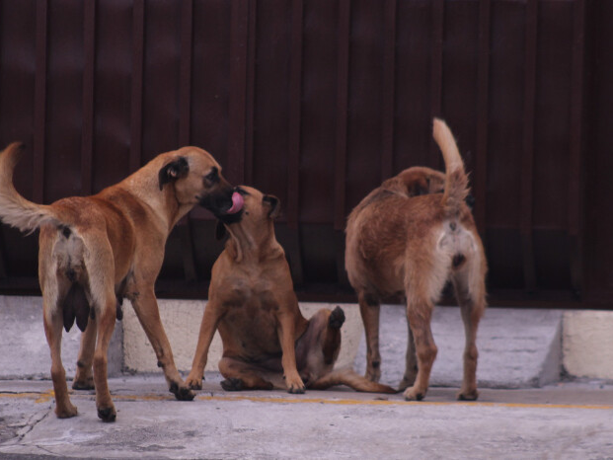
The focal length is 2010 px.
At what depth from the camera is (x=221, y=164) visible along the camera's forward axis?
1935 centimetres

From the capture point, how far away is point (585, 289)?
19208 millimetres

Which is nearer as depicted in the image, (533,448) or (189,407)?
(533,448)

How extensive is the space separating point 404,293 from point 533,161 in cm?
366

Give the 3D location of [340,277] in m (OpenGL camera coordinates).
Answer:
(0.32, -0.46, -19.47)

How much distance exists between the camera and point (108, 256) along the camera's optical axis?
11.8 m

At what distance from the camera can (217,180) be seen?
14675 millimetres

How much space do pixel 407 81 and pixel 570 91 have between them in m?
1.55

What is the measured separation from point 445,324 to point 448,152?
5.50 m

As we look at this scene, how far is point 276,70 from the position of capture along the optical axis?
19389 millimetres

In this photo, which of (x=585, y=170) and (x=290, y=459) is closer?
(x=290, y=459)

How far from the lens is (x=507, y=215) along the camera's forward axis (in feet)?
62.2

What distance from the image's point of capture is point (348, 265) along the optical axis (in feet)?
52.8

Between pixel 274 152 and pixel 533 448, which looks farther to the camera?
pixel 274 152

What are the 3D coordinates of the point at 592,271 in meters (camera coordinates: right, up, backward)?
(2.75, -0.40, -19.35)

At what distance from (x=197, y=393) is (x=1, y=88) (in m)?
6.28

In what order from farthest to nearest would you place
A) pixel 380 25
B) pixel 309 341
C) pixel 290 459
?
pixel 380 25, pixel 309 341, pixel 290 459

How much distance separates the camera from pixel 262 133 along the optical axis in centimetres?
1937

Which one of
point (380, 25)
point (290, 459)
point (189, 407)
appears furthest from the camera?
point (380, 25)

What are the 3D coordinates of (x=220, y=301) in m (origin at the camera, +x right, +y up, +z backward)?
(-0.65, -0.54, -15.19)

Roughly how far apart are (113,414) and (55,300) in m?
0.74

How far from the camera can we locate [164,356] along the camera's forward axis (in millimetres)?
13431

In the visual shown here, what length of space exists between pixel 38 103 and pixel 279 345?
15.7ft
